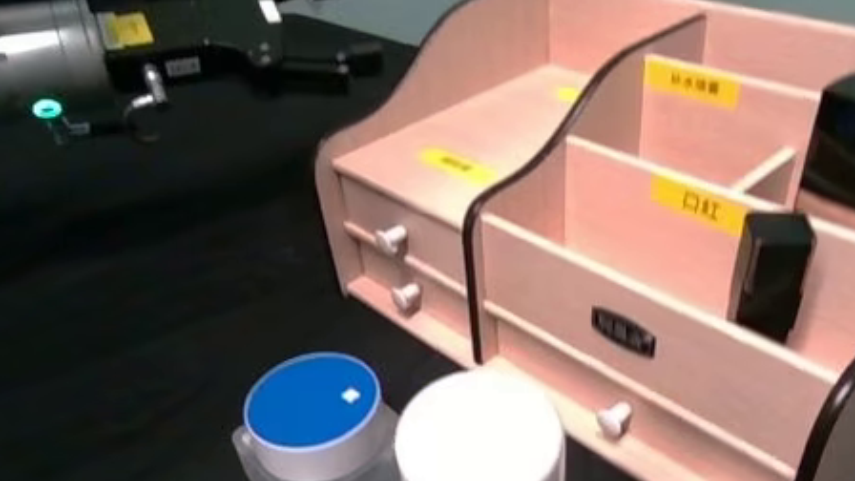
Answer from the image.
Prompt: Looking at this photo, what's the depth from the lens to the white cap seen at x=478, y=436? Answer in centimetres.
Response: 15.6 centimetres or so.

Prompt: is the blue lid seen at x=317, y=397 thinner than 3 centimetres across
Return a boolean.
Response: False

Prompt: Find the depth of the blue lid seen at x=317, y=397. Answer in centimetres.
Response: Estimated at 29.8 centimetres.

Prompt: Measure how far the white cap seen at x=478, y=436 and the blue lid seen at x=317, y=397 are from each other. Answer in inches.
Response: They're about 6.1 inches apart.

